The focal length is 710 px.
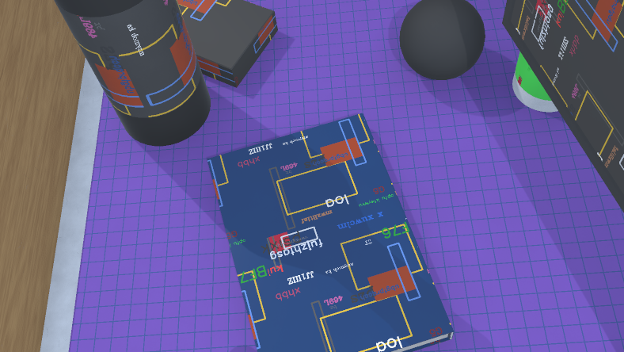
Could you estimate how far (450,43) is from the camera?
0.53 m

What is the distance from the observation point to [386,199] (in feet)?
1.69

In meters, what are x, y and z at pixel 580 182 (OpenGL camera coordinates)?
(0.198, -0.005, -0.528)

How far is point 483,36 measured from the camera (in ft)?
1.80

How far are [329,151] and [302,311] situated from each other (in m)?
0.13

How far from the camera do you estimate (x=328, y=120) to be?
0.57 meters

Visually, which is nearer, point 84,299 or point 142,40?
point 142,40

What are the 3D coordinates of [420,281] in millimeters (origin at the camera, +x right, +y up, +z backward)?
(73, -72, -481)

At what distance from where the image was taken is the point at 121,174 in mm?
565

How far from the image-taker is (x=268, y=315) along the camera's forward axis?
1.568 feet

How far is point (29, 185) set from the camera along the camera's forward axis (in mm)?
1226

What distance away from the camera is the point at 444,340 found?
1.559ft

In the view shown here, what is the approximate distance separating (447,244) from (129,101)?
25.5cm

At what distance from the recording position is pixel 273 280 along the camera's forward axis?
1.609 feet

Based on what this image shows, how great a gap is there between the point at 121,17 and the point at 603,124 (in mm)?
293

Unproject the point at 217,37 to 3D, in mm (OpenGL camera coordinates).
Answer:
(-79, 116, -596)

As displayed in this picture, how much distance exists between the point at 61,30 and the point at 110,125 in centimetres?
93.1

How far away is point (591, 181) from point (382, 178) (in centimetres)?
15.5

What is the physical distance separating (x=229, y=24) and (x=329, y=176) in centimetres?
17.0
